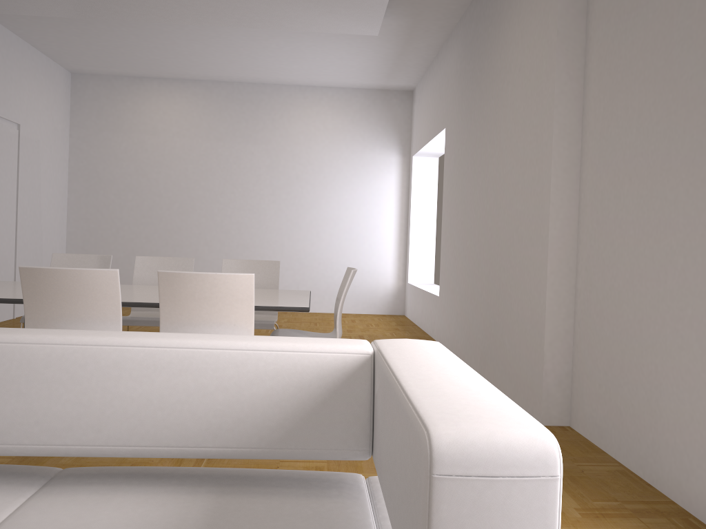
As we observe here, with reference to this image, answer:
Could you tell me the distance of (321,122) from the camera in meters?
9.43

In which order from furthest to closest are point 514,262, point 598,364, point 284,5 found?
point 284,5, point 514,262, point 598,364

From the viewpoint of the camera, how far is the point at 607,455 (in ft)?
10.8

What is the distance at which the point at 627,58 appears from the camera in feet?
10.7

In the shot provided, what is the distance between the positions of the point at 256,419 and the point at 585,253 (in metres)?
2.84

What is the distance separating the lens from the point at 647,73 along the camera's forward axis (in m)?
3.06

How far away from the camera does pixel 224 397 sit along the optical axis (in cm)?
138

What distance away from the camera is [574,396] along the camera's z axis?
12.3 ft

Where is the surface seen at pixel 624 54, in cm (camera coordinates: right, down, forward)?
(146, -107, 330)

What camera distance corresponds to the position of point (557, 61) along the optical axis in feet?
12.4

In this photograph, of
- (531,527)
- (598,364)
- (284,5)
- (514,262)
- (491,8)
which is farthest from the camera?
(284,5)

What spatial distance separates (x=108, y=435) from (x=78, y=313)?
1860mm

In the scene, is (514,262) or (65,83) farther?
(65,83)

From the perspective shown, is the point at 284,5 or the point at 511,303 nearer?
the point at 511,303

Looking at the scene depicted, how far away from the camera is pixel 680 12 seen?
2.79m

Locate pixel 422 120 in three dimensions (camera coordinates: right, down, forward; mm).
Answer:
(971, -1845, 8570)

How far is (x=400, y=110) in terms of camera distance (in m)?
9.51

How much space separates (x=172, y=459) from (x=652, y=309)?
96.3 inches

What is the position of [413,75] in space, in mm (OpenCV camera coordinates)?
(852, -2493, 8638)

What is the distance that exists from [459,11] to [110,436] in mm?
5886

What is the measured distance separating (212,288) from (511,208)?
2.46 metres

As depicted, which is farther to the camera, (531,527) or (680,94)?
(680,94)

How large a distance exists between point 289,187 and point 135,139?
244 cm
